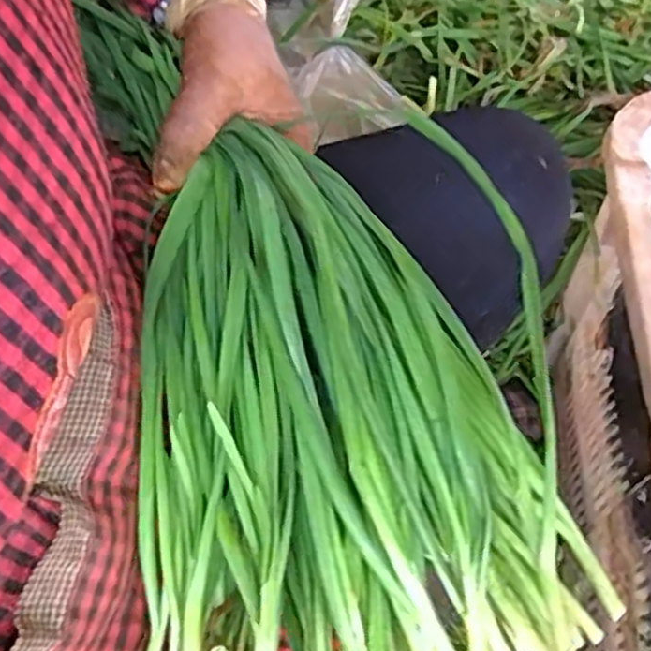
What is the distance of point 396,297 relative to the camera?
30.8cm

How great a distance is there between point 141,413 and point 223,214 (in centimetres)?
10.0

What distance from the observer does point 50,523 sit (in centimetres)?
28.4

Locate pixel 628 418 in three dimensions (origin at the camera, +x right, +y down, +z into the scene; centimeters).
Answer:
(22.8, 7.0, 54.6)

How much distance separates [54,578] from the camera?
0.270 m

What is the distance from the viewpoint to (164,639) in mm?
301

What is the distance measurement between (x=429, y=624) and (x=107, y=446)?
0.483ft

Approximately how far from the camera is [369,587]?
297mm

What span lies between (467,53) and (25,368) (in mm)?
631

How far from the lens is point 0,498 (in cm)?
21.4

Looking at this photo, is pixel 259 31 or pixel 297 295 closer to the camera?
pixel 297 295

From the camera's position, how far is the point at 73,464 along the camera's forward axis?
0.954ft

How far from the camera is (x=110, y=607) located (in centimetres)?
29.5

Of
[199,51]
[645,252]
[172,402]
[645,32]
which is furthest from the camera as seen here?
[645,32]

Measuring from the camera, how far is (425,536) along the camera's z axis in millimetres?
282

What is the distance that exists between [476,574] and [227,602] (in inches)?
4.12

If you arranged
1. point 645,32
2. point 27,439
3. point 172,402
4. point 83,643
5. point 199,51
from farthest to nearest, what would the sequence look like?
point 645,32, point 199,51, point 172,402, point 83,643, point 27,439

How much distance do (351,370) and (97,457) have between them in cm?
11.0

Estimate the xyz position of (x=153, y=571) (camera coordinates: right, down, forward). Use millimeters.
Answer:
(-72, 104, 307)

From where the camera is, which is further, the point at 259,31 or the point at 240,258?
the point at 259,31

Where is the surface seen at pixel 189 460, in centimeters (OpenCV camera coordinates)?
(-5.7, 5.6, 30.5)

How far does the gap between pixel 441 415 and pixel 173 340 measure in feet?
0.412

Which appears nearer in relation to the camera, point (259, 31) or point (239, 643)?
point (239, 643)
